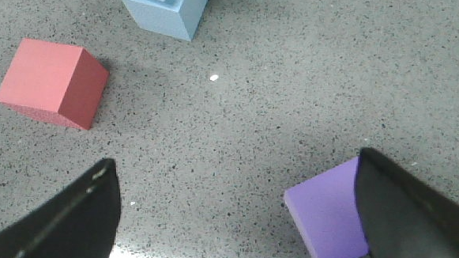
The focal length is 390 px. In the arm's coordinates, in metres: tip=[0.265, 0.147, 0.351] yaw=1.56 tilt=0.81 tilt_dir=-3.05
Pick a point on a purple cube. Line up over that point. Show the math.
Purple cube: at (321, 203)
Where the gripper would land: (275, 233)
Offset right in the image ≈ 0.036 m
Offset up in the image ≈ 0.015 m
Image right, in the arm's axes = (cos(yaw), sin(yaw)) = (cos(1.56), sin(1.56)) = (0.011, 1.000)
Image up, in the arm's axes = (-sin(yaw), cos(yaw)) = (-1.000, 0.011)
Move = offset right · image right + offset up · image up = 0.036 · (0.011, 1.000) + 0.015 · (-1.000, 0.011) = (-0.015, 0.036) m
New position = tip + move = (0.265, 0.147) + (-0.015, 0.036) = (0.250, 0.183) m
Distance to move = √((-0.015)² + 0.036²) = 0.039 m
Lined up already (within 0.02 m)? 0.039 ≥ 0.02, so no
